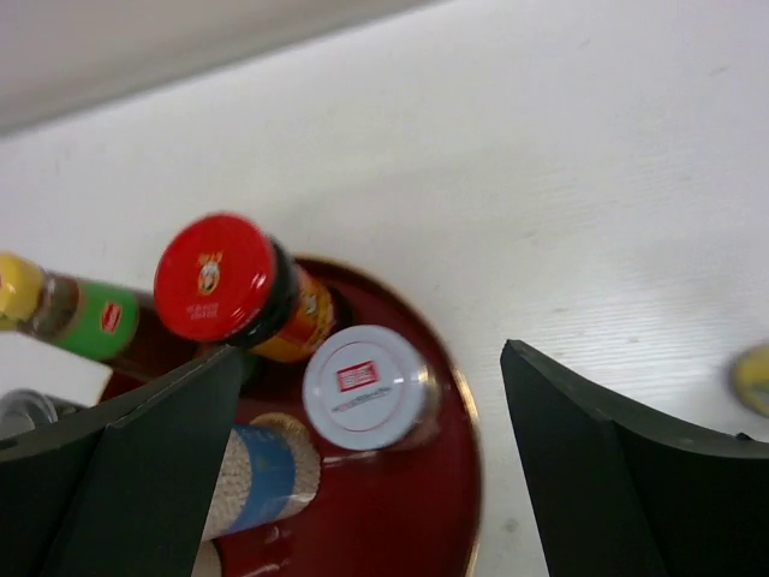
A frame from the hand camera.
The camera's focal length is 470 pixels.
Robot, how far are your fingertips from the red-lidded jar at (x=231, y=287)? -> 10.5 centimeters.
